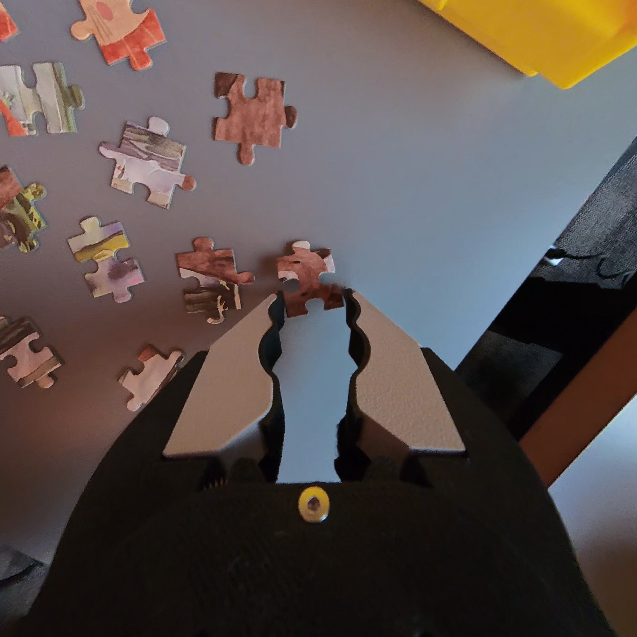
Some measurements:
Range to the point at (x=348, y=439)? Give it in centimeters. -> 17.1
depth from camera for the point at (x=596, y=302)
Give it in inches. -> 10.5
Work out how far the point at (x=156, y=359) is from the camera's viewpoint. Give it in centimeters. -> 16.2
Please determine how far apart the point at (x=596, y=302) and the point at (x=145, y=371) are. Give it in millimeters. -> 401
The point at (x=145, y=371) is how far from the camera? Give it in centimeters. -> 16.3
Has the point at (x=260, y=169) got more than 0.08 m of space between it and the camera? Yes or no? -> yes
